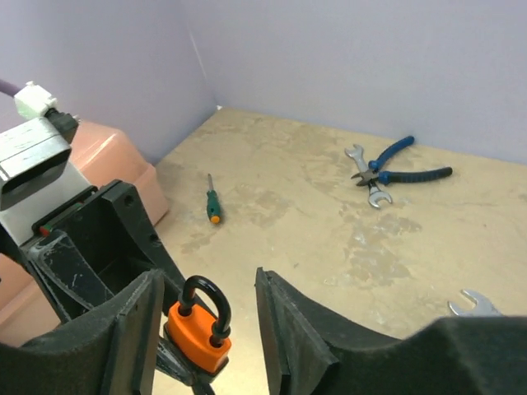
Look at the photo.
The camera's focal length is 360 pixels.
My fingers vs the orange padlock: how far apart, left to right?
left by 0.8 centimeters

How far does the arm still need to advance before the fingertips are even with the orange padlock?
0.6 centimeters

